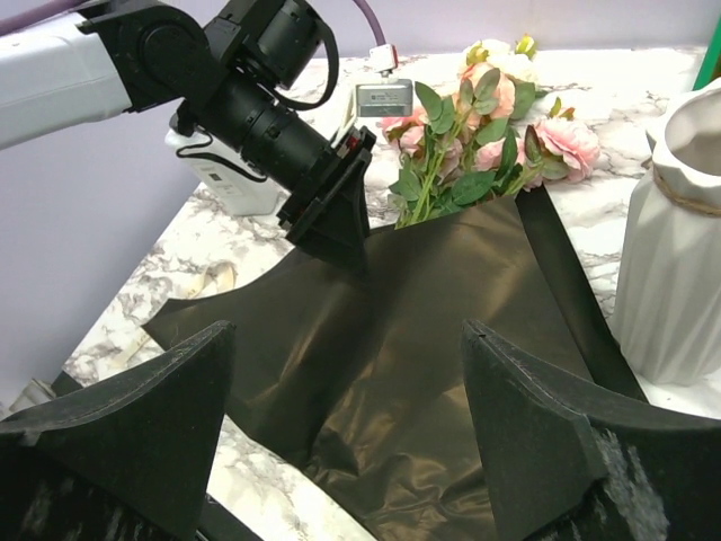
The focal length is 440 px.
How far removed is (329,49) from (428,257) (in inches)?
8.35

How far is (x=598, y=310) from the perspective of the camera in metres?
0.40

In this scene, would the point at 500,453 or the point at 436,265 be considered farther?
the point at 436,265

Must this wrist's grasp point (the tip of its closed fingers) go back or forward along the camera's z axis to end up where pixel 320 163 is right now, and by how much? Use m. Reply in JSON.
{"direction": "forward", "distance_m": 0.196}

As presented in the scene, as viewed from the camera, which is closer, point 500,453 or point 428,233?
point 500,453

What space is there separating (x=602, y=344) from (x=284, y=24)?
37.5 centimetres

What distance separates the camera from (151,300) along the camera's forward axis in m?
0.68

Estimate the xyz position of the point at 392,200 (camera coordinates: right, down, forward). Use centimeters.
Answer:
(3.8, -9.6, 58.3)

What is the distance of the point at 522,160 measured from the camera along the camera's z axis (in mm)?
490

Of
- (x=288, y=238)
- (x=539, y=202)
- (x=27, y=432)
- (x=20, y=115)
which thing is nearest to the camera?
(x=27, y=432)

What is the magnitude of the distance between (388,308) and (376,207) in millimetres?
186

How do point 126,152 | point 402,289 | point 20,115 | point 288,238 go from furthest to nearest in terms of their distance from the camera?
1. point 126,152
2. point 402,289
3. point 288,238
4. point 20,115

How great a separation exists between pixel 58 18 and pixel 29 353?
1.882ft

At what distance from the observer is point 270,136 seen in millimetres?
342

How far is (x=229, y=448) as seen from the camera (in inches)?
19.22

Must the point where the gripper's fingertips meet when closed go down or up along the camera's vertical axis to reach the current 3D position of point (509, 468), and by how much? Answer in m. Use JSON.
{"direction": "down", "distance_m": 0.024}

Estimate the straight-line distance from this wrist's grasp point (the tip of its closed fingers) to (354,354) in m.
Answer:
0.30

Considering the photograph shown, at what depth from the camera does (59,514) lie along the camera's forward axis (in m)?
0.07

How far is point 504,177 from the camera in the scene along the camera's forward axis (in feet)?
1.57

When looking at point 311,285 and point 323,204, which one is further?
point 311,285

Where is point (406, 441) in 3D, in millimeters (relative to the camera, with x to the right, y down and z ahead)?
(40, 159, 416)

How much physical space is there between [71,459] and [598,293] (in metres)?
0.44

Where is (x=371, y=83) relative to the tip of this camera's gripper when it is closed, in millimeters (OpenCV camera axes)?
(12, -159, 176)

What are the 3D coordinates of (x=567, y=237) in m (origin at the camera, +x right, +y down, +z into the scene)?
(0.212, -0.037, 0.457)

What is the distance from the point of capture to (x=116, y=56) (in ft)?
0.89

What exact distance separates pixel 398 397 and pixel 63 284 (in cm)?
56.3

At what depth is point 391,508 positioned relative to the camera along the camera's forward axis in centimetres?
39.1
